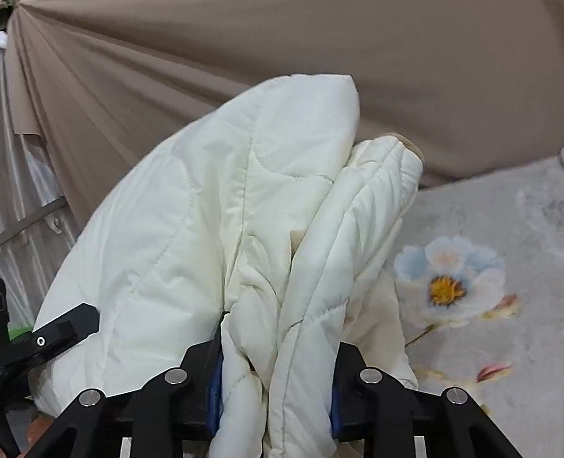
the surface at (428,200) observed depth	489 mm
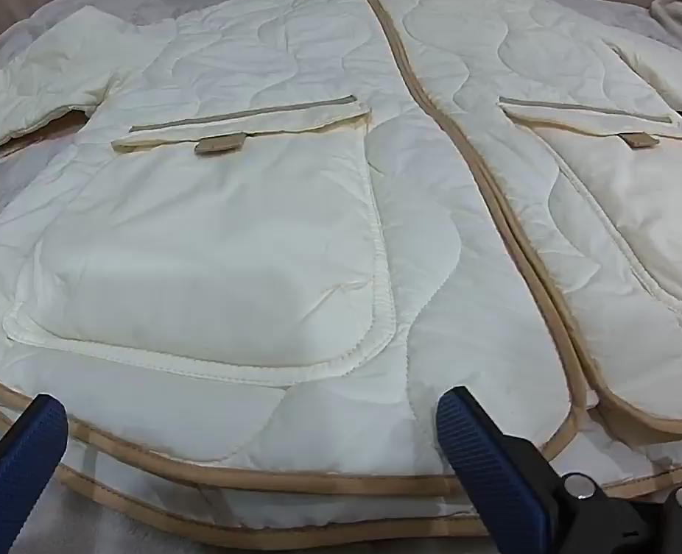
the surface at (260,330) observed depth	141 mm
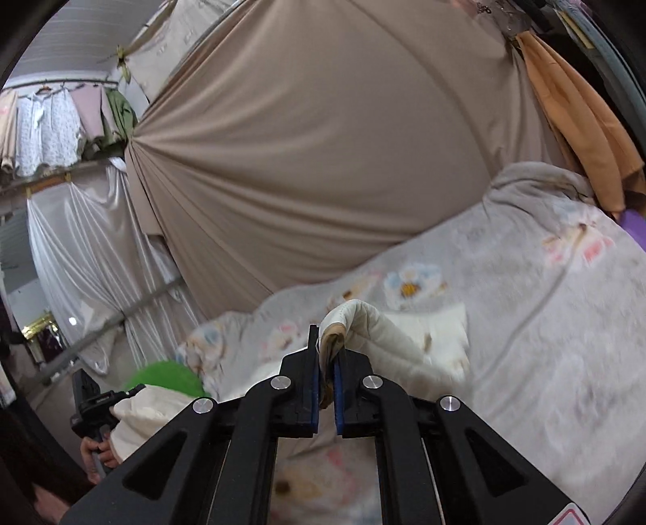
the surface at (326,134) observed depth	680 mm
